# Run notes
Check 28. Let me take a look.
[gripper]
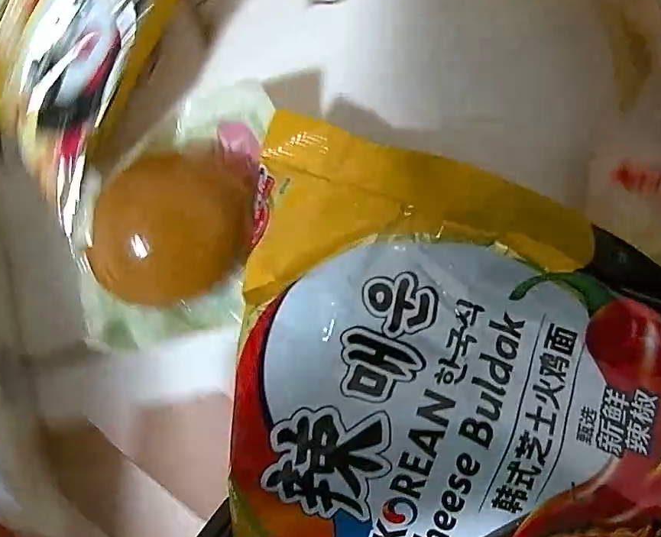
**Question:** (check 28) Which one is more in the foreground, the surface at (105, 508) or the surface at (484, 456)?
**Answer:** The surface at (484, 456)

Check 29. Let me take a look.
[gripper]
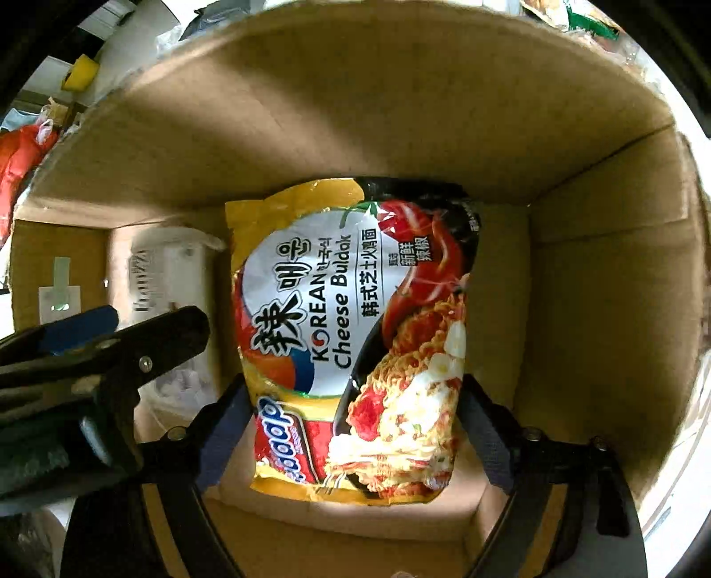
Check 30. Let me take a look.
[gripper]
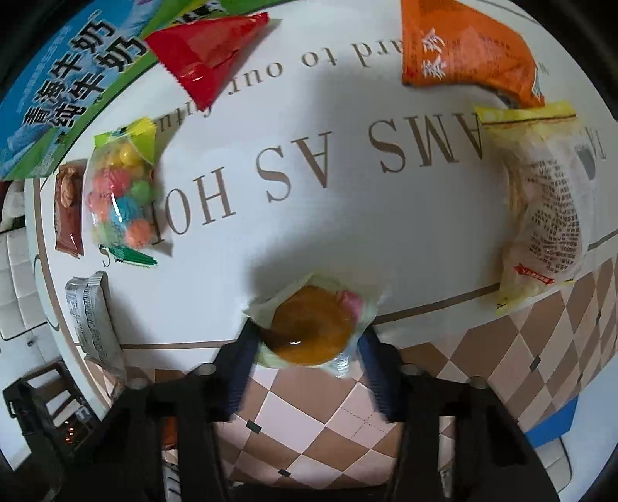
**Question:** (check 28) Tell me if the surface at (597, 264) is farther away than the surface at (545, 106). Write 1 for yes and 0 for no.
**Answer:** 0

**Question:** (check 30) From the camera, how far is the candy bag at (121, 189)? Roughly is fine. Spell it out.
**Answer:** One hundred seventeen millimetres

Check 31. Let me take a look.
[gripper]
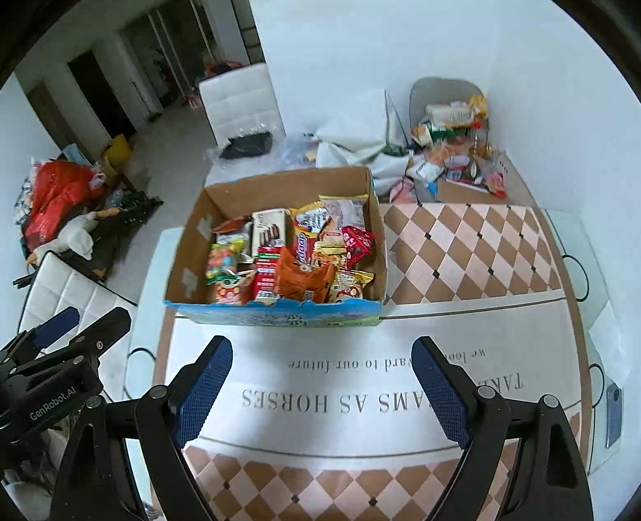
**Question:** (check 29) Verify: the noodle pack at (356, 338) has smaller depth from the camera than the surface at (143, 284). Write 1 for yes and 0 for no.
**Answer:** 1

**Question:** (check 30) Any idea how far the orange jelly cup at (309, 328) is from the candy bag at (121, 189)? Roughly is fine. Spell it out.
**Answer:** One hundred forty-five millimetres

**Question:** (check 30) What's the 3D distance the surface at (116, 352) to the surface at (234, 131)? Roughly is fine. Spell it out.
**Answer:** Two hundred thirty-one millimetres

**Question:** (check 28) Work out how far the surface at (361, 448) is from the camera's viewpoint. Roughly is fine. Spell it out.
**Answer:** Seventy-two millimetres

